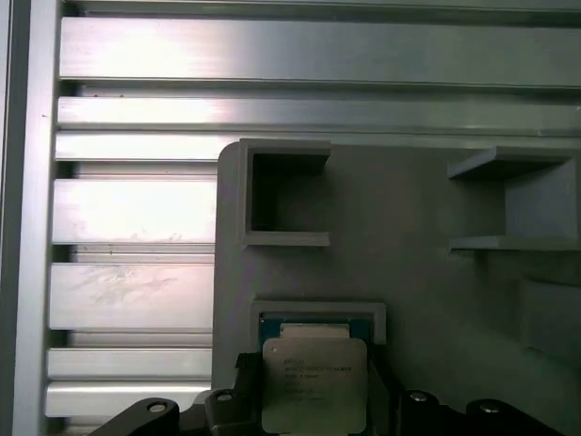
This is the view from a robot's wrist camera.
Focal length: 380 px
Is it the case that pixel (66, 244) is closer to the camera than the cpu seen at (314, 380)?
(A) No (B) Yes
(A)
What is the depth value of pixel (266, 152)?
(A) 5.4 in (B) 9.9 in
(A)
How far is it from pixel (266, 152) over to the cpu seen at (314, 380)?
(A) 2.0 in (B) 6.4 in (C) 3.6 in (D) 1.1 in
(C)
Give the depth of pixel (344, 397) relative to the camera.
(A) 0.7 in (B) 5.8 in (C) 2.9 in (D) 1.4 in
(B)
